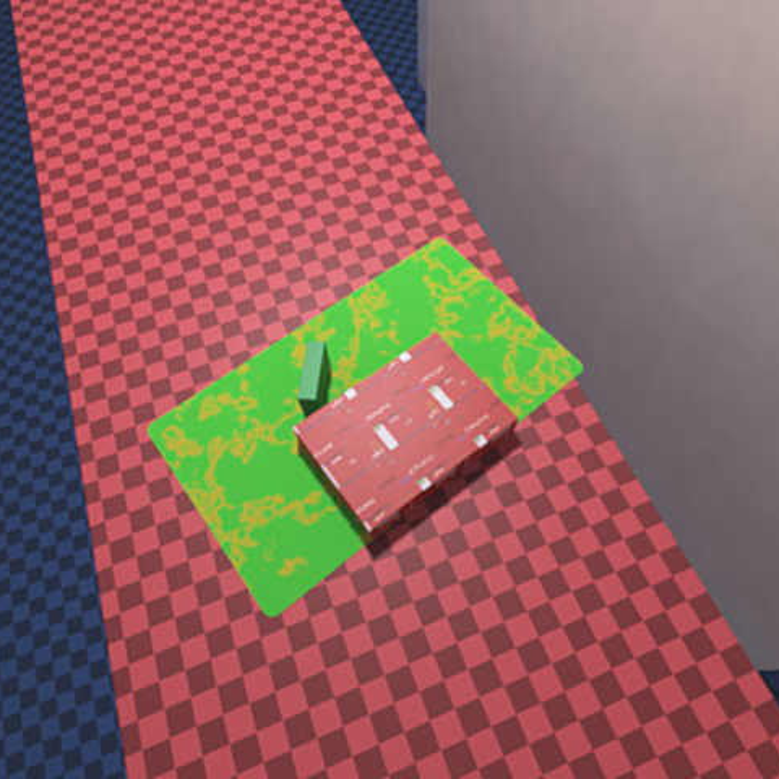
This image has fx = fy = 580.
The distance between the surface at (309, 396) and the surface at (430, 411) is 127 mm.
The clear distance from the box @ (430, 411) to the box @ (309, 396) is 6 mm.
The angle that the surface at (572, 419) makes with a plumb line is 90°.
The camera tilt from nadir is 27°.
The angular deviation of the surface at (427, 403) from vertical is 90°.
